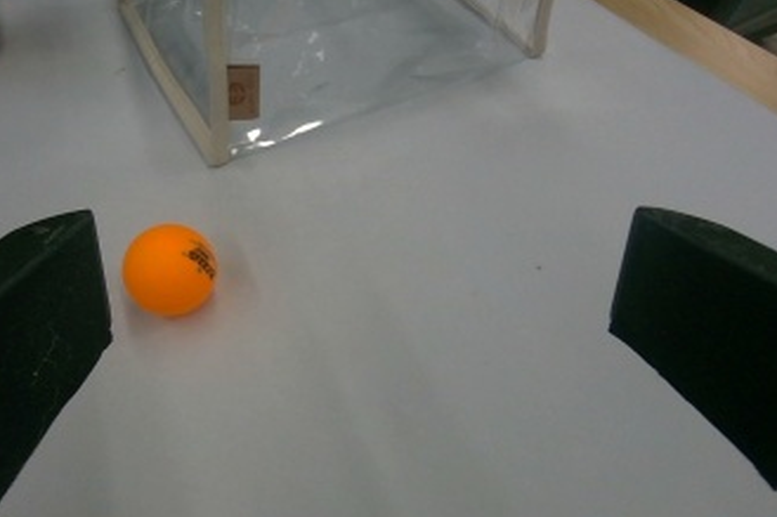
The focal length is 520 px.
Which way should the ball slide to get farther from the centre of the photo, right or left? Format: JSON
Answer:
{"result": "left"}
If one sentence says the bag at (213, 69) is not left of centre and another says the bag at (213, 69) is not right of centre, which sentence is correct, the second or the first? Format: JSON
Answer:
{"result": "the second"}
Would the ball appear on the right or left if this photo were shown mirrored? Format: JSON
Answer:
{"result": "right"}
